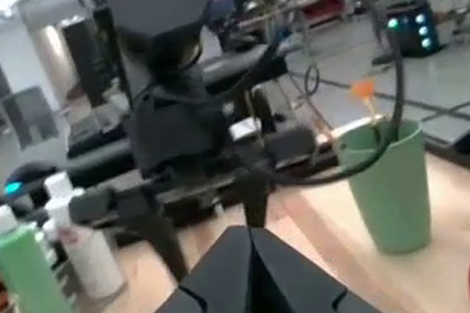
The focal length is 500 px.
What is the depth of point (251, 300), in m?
0.081
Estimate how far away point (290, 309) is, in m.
0.070
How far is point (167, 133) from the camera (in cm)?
32.4
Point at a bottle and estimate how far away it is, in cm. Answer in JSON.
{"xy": [17, 254], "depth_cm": 52.4}
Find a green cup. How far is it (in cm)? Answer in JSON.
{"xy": [391, 191], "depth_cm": 47.4}
